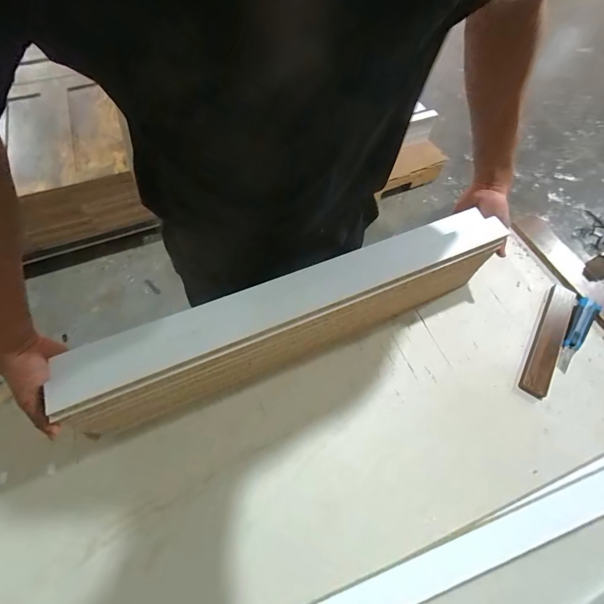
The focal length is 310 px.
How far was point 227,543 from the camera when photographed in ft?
1.566

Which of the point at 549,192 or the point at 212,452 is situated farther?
the point at 549,192

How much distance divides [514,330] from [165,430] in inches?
28.21

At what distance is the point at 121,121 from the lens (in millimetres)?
1398

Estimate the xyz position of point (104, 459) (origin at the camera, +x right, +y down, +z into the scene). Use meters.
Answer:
(-0.334, 0.266, 0.525)

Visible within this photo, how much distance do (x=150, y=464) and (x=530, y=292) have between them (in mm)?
840

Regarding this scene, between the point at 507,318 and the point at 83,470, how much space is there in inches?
33.92

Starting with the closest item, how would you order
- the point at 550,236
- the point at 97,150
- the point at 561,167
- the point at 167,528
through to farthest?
the point at 167,528 < the point at 97,150 < the point at 550,236 < the point at 561,167

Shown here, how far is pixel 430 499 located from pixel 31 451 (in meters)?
0.657

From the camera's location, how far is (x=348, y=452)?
538 mm

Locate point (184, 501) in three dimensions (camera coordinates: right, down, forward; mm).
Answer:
(-189, 323, 503)

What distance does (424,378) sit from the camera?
0.603 m

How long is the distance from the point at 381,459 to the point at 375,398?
10.1cm

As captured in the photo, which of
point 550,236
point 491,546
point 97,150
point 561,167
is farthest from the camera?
point 561,167

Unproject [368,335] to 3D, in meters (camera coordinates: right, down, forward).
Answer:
(0.136, 0.068, 0.635)

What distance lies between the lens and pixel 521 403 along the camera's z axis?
590 millimetres

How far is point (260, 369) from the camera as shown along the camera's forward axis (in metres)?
0.560

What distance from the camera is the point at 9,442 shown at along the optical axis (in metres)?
0.517

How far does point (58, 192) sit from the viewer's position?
1220 millimetres

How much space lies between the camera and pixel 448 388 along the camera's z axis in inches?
23.53

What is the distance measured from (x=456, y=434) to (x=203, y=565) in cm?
45.8

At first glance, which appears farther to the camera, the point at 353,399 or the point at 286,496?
the point at 353,399

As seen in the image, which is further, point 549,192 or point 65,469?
point 549,192
